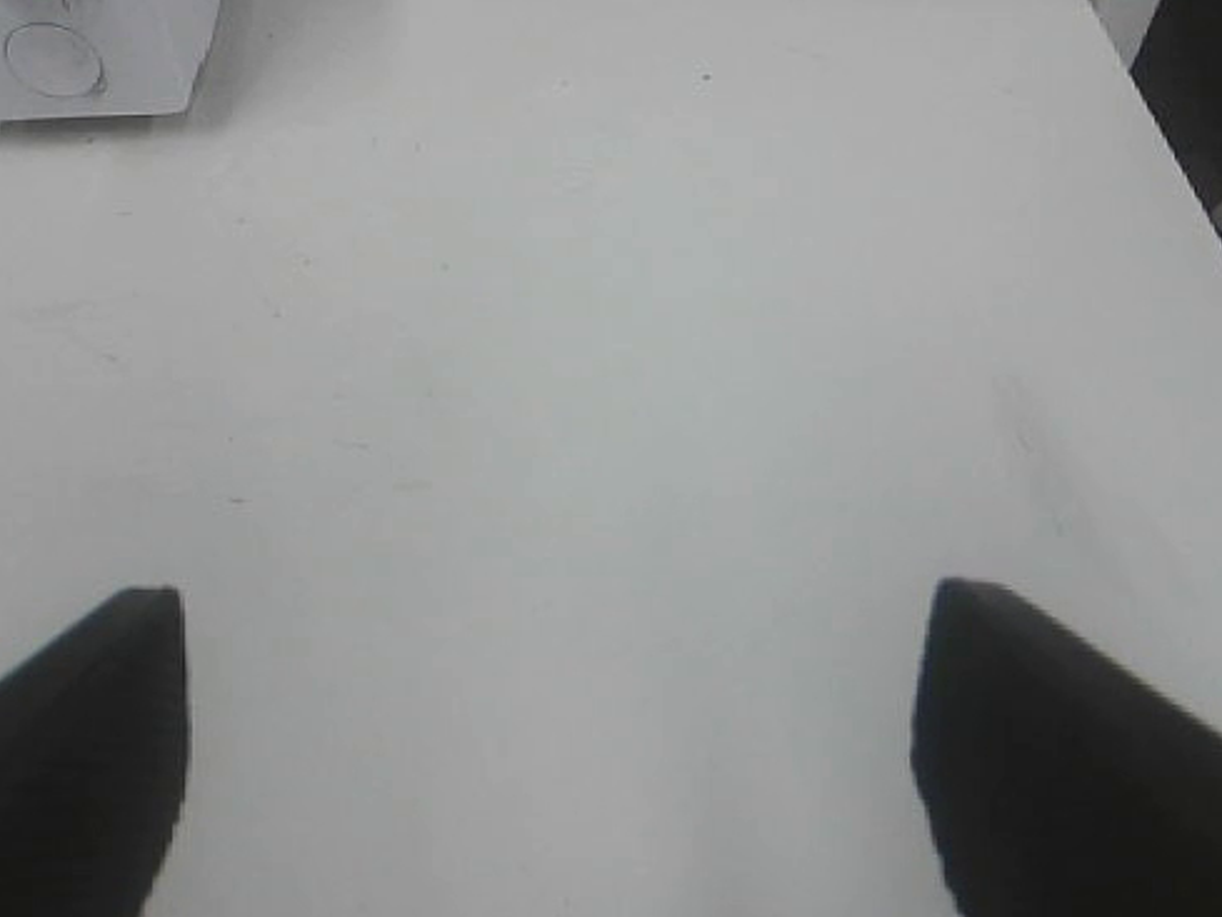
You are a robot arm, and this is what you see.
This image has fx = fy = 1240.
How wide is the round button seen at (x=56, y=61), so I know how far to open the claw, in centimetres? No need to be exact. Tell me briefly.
Around 3 cm across.
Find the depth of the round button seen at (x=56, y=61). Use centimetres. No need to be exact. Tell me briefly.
Somewhere near 49 cm.
